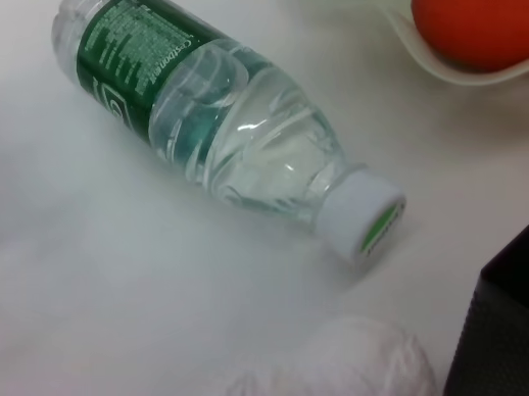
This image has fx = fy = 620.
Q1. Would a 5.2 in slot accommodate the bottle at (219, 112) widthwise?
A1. yep

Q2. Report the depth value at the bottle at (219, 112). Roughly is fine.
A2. That's 23 cm.

